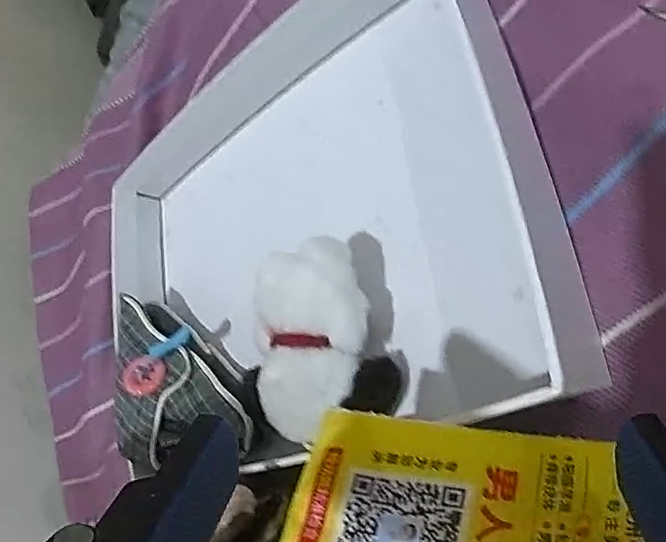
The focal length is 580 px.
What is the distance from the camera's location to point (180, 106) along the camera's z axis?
35.9 centimetres

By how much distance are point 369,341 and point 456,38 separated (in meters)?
0.132

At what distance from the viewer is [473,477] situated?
0.455ft

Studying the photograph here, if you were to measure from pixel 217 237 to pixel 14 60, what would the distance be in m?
0.584

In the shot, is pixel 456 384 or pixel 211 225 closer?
pixel 456 384

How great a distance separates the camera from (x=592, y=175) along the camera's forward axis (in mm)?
170

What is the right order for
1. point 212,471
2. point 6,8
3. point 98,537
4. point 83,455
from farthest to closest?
point 6,8
point 83,455
point 212,471
point 98,537

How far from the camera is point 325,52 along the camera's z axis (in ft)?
0.909

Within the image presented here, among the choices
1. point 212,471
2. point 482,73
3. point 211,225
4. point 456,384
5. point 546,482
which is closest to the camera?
point 212,471

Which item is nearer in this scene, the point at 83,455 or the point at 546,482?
the point at 546,482

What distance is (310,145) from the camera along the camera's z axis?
0.923ft

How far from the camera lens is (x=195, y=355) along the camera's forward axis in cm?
29.5

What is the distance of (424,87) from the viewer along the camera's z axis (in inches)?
9.19

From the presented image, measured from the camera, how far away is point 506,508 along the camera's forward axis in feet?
0.428

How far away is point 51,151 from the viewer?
68.4 cm

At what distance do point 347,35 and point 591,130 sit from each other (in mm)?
142

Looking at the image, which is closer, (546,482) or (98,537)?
(98,537)

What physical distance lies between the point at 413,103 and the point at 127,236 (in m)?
0.217

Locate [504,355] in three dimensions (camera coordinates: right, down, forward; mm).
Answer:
(58, 29, 189)

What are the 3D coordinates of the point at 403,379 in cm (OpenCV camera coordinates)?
(2.7, 4.2, 21.7)

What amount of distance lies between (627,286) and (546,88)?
0.078 m

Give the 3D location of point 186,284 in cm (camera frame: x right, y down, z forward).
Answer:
(-9.2, 0.8, 35.2)

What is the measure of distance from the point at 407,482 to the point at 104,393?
29.4 centimetres
